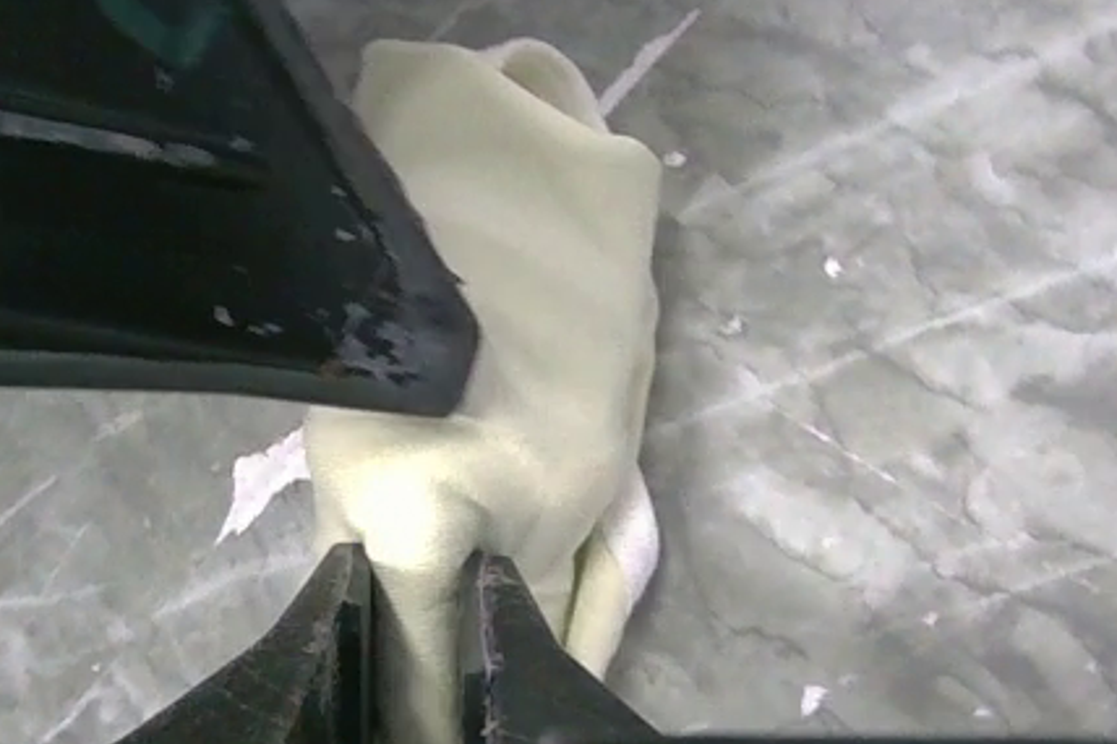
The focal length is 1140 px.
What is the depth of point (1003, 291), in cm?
14.5
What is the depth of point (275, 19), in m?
0.109
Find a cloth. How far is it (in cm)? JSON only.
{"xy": [507, 481], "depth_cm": 14.3}
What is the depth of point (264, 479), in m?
0.196
